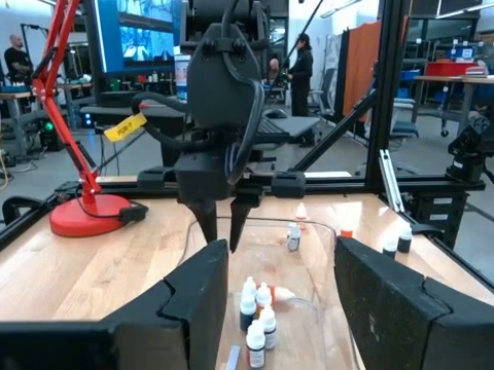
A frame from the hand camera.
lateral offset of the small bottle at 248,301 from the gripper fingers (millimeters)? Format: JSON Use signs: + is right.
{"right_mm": -10}
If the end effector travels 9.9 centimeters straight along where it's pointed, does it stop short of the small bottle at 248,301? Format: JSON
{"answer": true}
